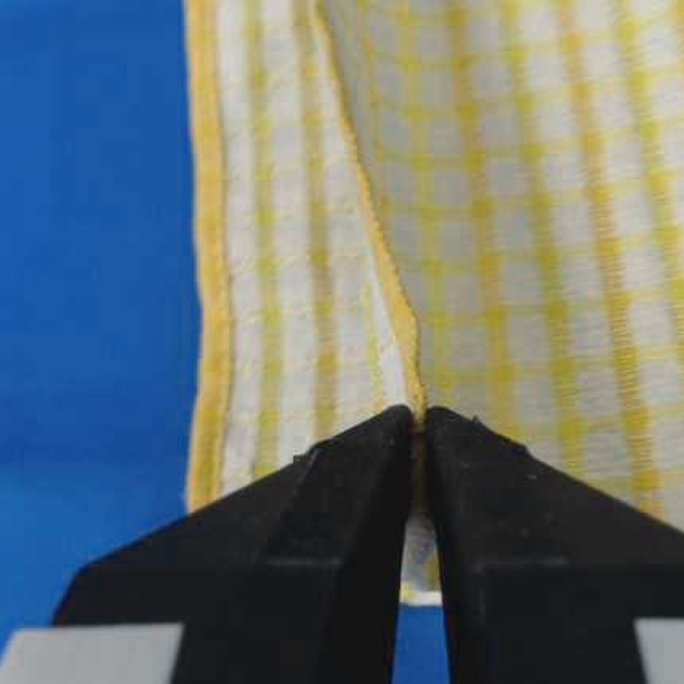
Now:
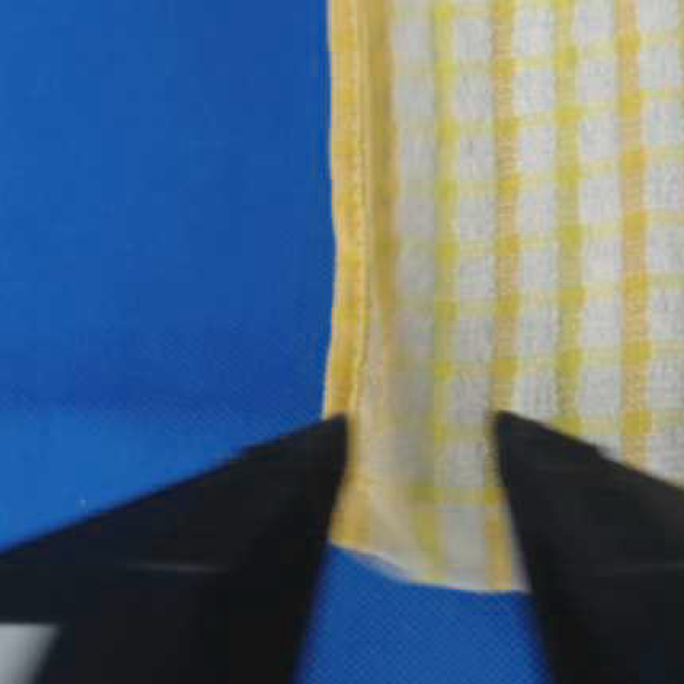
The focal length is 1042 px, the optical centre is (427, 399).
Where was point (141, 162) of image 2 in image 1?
[36, 247]
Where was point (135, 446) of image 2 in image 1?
[28, 503]
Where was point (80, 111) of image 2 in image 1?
out of view
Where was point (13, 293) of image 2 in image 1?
out of view
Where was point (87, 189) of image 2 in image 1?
out of view
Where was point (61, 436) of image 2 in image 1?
out of view
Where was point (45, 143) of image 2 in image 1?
out of view
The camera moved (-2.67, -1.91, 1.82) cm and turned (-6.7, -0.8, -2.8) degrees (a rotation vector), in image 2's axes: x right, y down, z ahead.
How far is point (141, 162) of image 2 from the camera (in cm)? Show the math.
Match in image 1: (36, 247)
Lens distortion: small
Without the rotation = (36, 247) rotated by (6.7, 0.8, 2.8) degrees = (54, 102)
Shift in x = 54 - 141 = -87 px
Pixels from centre = 54 - 427 = -373 px
Depth = (focal length × move right - pixels from centre × move ahead) / shift = (1042 × (-2.67) - (-373) × 1.82) / (-87) = (-2782.14 - (-678.86)) / (-87) = -2103.28 / (-87) = 24.2 cm
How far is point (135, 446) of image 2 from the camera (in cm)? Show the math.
Match in image 1: (28, 503)
Lens distortion: small
Without the rotation = (28, 503) rotated by (6.7, 0.8, 2.8) degrees = (44, 362)
Shift in x = 44 - 135 = -91 px
Pixels from centre = 44 - 427 = -383 px
Depth = (focal length × move right - pixels from centre × move ahead) / shift = (1042 × (-2.67) - (-383) × 1.82) / (-91) = (-2782.14 - (-697.06)) / (-91) = -2085.08 / (-91) = 22.9 cm
